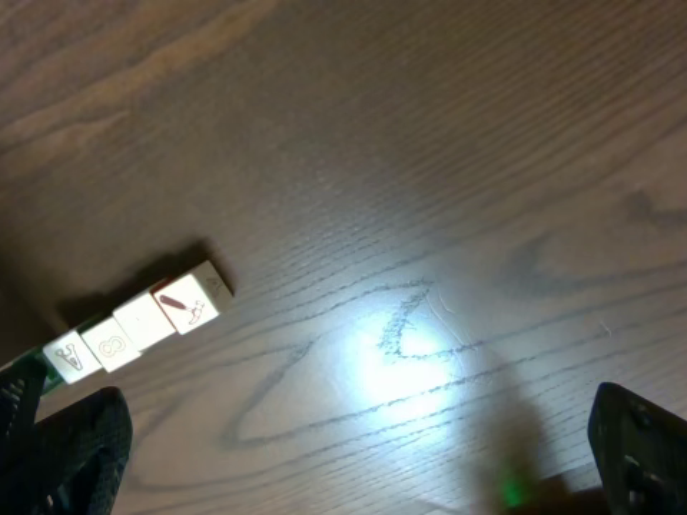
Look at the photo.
Align with the block @ (193, 299): left or right?
left
Tell me how much farther the gripper must advance to line up with the block @ (193, 299).
about 16.7 centimeters
